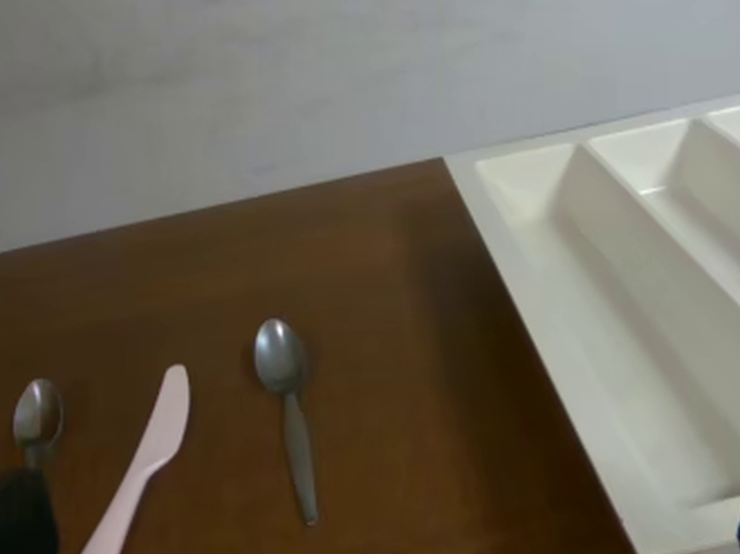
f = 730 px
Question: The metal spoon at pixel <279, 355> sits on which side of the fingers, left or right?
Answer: left

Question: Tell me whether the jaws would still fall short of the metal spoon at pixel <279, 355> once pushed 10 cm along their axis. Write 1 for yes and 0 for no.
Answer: 1

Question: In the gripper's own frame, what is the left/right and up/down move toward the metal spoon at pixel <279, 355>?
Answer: 6.8 cm left; 15.7 cm down

